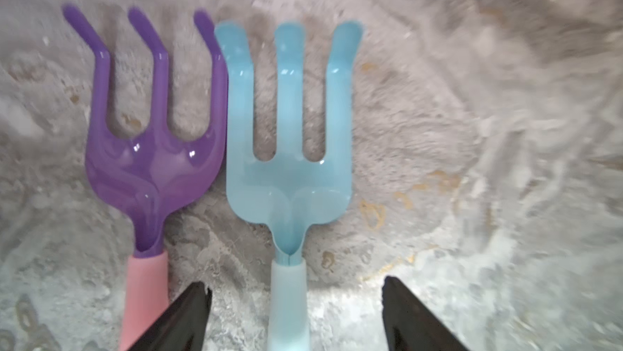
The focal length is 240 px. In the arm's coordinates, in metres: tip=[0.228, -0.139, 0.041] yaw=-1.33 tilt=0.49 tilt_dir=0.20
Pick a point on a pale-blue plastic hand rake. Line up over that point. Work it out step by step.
Pale-blue plastic hand rake: pixel (287, 165)
Going straight down, the gripper lands at: (293, 265)
Offset right in the image ≈ -0.003 m
Offset up in the image ≈ 0.046 m
Image right, in the arm's axes = (cos(yaw), sin(yaw)) = (cos(-1.33), sin(-1.33)) = (0.238, -0.971)
Image up, in the arm's axes = (-sin(yaw), cos(yaw)) = (0.971, 0.238)
Move = offset right × image right + offset up × image up = -0.003 × (0.238, -0.971) + 0.046 × (0.971, 0.238) = (0.044, 0.014) m
New position = tip + move = (0.228, -0.139) + (0.044, 0.014) = (0.272, -0.125) m
Length of the move = √(0.044² + 0.014²) = 0.046 m
Lined up before moving (within 0.02 m)? 0.046 ≥ 0.02, so no
